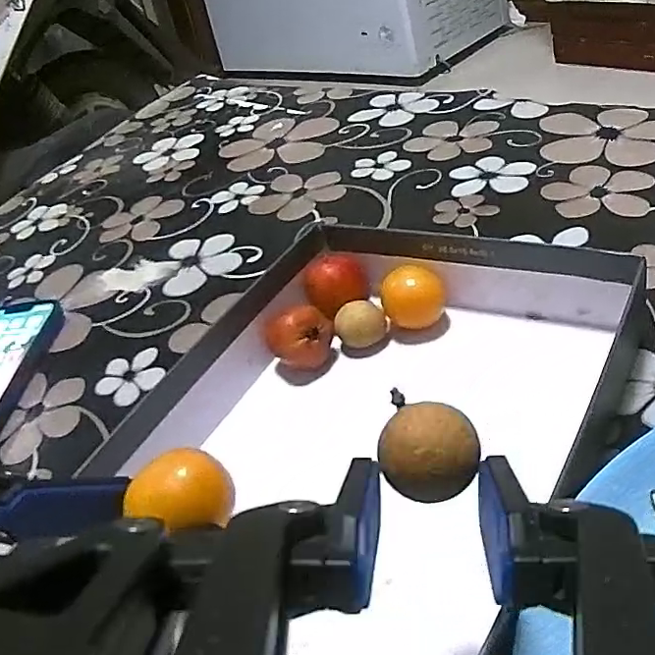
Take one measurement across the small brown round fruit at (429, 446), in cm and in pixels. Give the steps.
Actual size ≈ 2.1 cm
Edge pixels: (415, 500), (441, 404)
Size in pixels = √((441 − 415)² + (500 − 404)²) = 99 px
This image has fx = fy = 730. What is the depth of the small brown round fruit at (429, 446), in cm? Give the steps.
Distance = focal length × actual size / size in pixels = 730 × 2.1 / 99 = 15.5 cm
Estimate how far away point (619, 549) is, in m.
0.08
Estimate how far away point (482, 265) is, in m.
0.35
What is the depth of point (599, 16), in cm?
176.1
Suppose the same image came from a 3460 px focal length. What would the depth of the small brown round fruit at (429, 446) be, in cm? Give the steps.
Distance = focal length × actual size / size in pixels = 3460 × 2.1 / 99 = 73.4 cm
